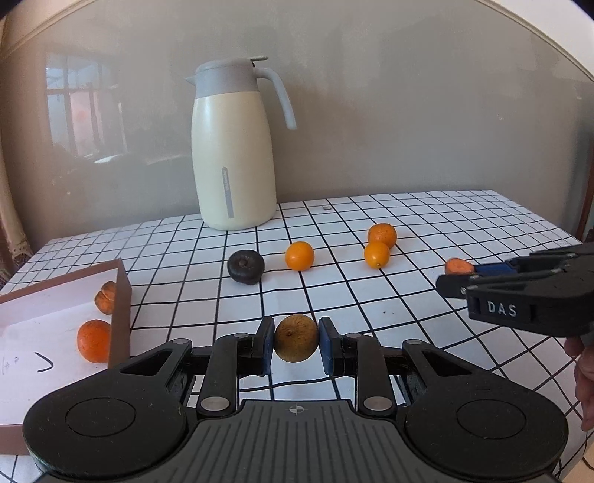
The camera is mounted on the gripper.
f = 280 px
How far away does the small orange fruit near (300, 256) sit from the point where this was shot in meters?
0.315 m
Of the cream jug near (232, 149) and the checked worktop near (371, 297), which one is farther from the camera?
The cream jug
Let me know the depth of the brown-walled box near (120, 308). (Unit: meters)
0.230 m
